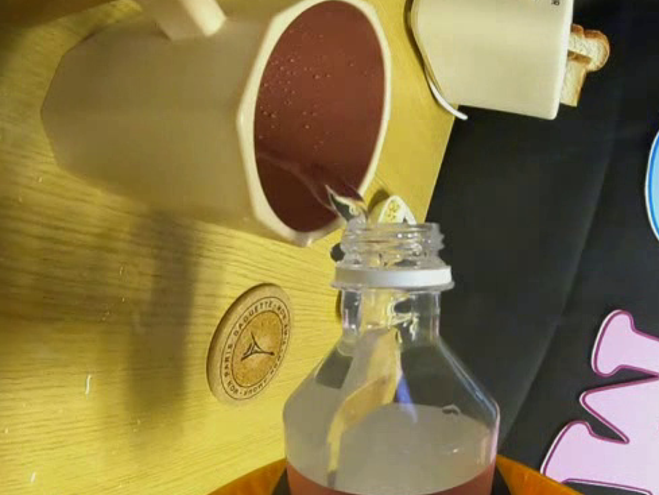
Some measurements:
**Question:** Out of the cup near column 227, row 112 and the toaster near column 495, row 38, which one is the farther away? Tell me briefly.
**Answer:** The toaster is further away.

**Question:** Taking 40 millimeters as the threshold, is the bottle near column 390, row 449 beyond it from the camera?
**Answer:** yep

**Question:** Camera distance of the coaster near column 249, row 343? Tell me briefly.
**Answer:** That's 271 millimeters.

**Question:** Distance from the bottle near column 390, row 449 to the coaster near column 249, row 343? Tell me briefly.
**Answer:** Around 192 millimeters, point to point.

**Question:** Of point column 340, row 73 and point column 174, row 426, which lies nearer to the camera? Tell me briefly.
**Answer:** Point column 340, row 73 sits closer.

